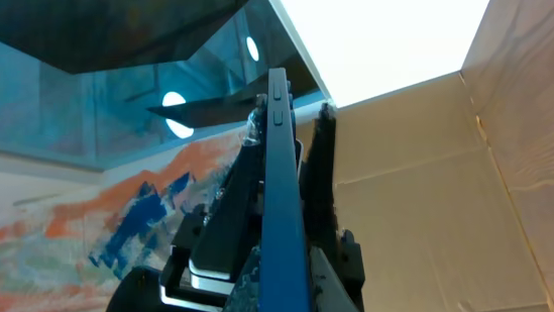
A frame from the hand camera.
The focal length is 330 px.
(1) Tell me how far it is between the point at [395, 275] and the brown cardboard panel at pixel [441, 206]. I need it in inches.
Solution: About 8.7 in apart.
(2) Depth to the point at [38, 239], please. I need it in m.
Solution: Roughly 1.053 m from the viewpoint.
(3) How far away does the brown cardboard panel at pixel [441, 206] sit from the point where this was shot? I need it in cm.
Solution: It's 86.5 cm away.
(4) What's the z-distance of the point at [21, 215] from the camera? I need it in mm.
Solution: Roughly 1098 mm.
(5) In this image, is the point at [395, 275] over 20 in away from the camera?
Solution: Yes
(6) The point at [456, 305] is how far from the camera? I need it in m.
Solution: Looks like 0.815 m.
